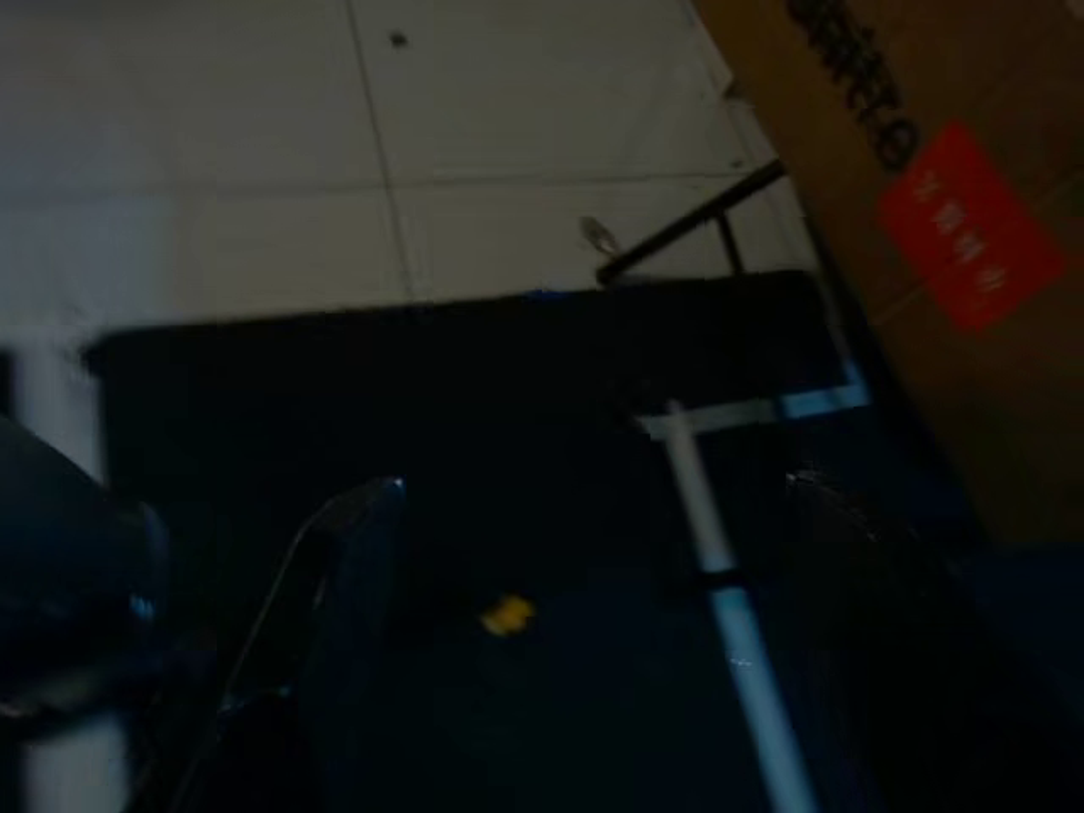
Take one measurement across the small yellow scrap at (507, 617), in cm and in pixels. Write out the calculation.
Actual size ≈ 4.9 cm
Endpoints: (491, 634), (525, 599)
Size in pixels = √((525 − 491)² + (634 − 599)²) = 49 px
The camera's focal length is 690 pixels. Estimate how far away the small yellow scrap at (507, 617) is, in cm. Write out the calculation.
Distance from the camera = focal length × actual size / size in pixels = 690 × 4.9 / 49 = 69.0 cm
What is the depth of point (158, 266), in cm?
83.2
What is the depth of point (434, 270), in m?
0.915
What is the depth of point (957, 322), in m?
0.397
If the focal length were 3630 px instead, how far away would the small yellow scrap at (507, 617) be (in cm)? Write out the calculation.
Distance from the camera = focal length × actual size / size in pixels = 3630 × 4.9 / 49 = 363.0 cm
